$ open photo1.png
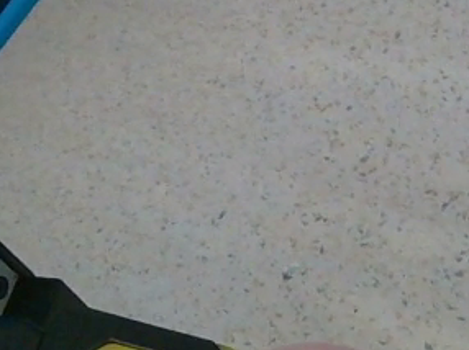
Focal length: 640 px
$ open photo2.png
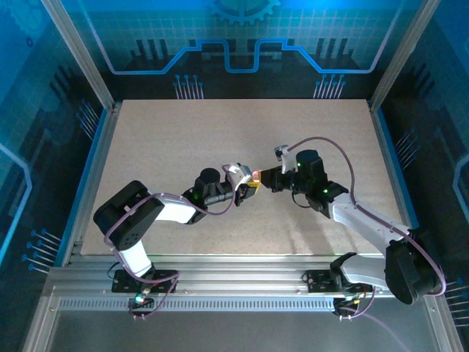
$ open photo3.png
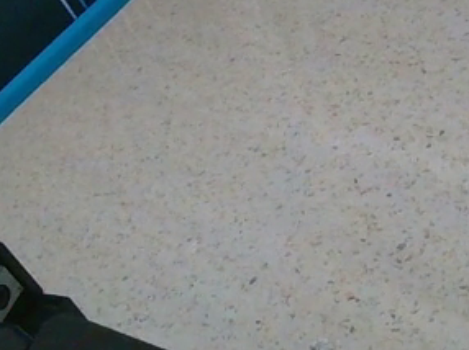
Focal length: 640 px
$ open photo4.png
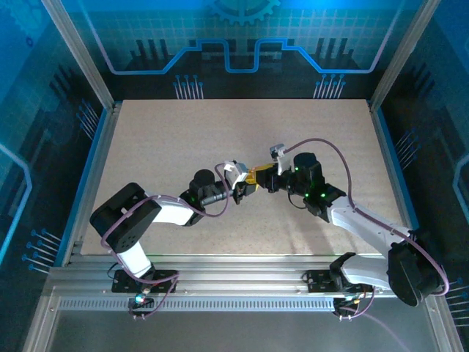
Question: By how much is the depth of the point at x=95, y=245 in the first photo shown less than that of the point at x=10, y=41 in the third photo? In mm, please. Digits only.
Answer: 325

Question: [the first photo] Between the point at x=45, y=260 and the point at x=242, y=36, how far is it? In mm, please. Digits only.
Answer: 204

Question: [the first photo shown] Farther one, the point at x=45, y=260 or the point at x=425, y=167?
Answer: point at x=45, y=260

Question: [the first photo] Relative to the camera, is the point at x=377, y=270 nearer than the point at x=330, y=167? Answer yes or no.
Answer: yes

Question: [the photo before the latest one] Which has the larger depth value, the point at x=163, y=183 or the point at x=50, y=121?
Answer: point at x=50, y=121

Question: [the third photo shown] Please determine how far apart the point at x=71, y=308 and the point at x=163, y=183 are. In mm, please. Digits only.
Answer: 318

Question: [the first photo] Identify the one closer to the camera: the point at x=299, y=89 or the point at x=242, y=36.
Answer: point at x=299, y=89

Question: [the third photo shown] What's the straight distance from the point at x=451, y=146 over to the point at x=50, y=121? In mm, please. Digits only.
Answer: 382

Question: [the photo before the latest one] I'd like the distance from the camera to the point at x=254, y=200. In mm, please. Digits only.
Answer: 415

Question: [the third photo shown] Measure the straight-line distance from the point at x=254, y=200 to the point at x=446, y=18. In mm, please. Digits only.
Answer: 188

